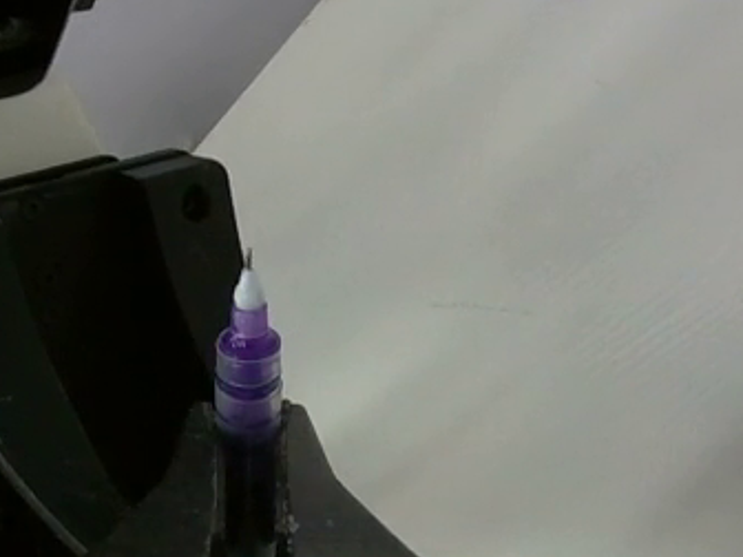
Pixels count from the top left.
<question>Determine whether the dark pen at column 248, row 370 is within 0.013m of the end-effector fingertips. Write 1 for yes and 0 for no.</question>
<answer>0</answer>
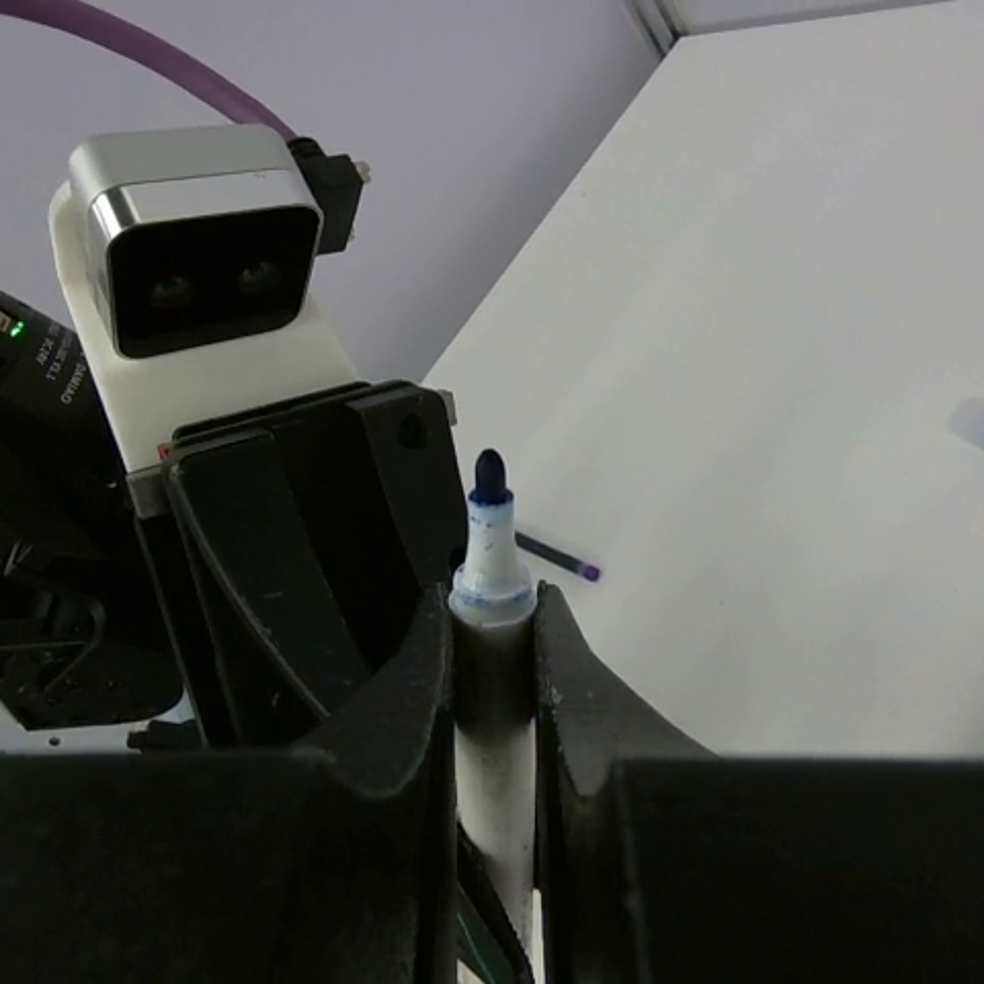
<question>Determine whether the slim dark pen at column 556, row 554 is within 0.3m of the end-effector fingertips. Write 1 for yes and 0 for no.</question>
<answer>0</answer>
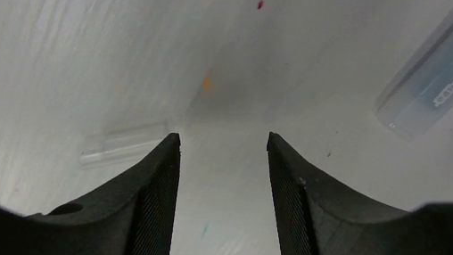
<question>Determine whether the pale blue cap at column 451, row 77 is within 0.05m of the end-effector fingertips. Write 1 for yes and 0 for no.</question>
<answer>0</answer>
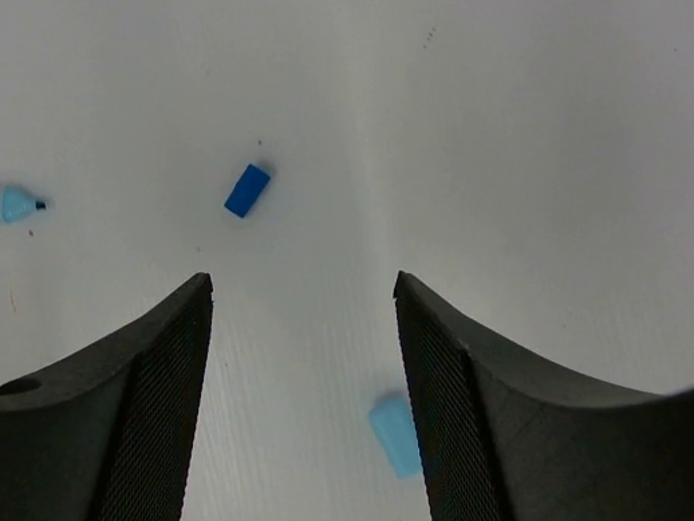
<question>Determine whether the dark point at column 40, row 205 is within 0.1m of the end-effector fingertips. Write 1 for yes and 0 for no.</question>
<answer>0</answer>
